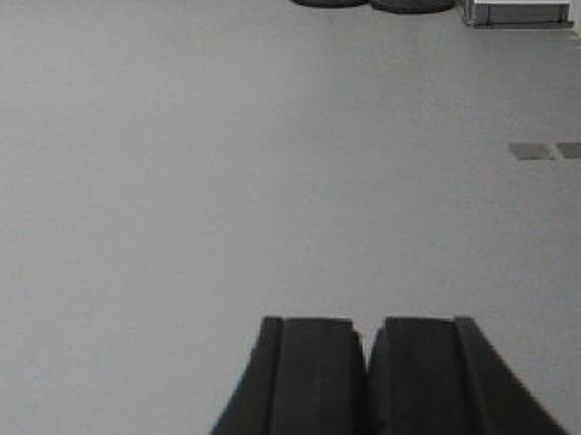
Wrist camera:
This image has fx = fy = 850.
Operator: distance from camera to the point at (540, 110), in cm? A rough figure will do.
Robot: 261 cm.
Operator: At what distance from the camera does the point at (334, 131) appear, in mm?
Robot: 2515 mm.
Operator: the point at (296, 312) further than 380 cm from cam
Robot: No.
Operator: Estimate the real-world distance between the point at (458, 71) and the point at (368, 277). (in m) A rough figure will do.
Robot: 1.37 m.
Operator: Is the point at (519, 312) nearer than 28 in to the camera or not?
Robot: No.
